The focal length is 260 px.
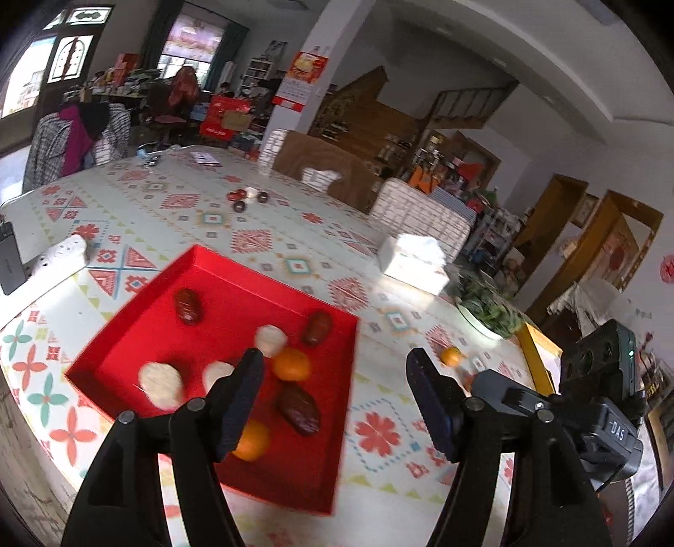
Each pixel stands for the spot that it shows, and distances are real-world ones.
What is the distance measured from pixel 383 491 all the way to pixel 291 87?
9.576ft

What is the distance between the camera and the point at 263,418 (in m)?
0.207

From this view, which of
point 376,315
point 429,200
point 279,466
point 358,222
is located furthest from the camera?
point 429,200

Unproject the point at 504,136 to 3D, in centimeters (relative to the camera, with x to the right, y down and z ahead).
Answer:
(304.7, -266.9, 340.8)

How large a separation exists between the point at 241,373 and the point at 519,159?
5.304m

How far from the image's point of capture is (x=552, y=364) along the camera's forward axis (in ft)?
1.857

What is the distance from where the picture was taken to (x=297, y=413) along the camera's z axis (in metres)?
0.203

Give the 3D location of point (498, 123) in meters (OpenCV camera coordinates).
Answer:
(2.912, -2.872, 3.306)

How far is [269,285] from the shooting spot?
315 mm

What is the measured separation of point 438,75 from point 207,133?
4.088m

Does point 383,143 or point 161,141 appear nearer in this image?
point 161,141

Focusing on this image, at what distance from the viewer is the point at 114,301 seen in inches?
8.51

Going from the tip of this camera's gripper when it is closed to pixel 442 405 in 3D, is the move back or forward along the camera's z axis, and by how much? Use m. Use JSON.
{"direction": "back", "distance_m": 0.056}

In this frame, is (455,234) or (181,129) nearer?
(455,234)

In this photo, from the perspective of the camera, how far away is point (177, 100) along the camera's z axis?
223.3 centimetres

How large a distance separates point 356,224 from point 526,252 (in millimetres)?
3719

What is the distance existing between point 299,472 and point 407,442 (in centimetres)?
13.0

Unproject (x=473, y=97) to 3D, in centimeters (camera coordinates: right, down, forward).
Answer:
(248.8, -338.7, 329.8)

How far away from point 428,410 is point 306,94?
2791 millimetres

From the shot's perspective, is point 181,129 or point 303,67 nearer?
point 303,67

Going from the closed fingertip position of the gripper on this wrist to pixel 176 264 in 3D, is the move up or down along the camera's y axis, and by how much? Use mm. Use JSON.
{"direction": "up", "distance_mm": 58}

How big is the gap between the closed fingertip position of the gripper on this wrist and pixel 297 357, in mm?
123

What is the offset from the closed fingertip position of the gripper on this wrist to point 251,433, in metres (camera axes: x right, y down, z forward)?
(-0.062, 0.076, 0.032)

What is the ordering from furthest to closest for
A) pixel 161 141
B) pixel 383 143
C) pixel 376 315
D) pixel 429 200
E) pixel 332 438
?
pixel 383 143, pixel 161 141, pixel 429 200, pixel 376 315, pixel 332 438

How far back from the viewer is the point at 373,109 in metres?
3.526

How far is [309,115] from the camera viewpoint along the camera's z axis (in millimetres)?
2336

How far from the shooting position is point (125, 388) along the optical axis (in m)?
0.159
